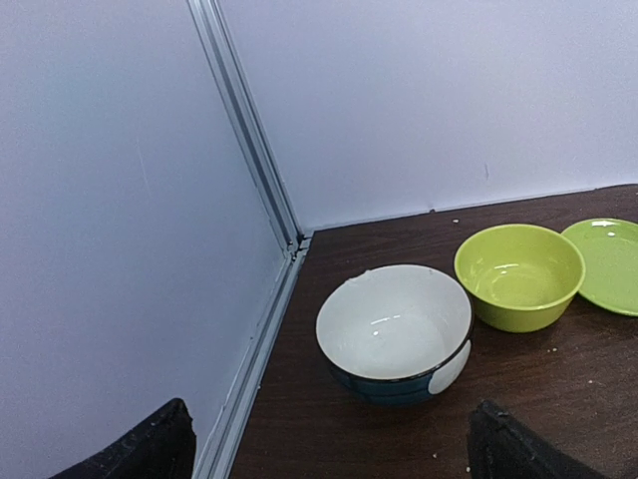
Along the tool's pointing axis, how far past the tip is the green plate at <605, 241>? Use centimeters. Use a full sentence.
The approach-axis offset between the TCP and the green plate at <605, 241> is 20 cm.
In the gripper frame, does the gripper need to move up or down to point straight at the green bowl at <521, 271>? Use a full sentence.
For pointing at the green bowl at <521, 271>, the required vertical shift in the gripper's own frame is down.
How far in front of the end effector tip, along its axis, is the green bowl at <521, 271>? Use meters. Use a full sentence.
The remaining forward travel before the fingers are even with the green bowl at <521, 271> is 0.19 m.
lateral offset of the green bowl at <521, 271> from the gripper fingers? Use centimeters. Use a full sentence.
For the fingers to line up with the green bowl at <521, 271>, the hand should shift 18 cm to the right.
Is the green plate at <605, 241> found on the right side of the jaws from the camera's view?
Yep.
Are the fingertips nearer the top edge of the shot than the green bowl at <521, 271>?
Nope.
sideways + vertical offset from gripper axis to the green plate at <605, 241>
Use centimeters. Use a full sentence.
The sideways and vertical offset from the gripper's axis to the green plate at <605, 241> is 30 cm to the right and 2 cm down.
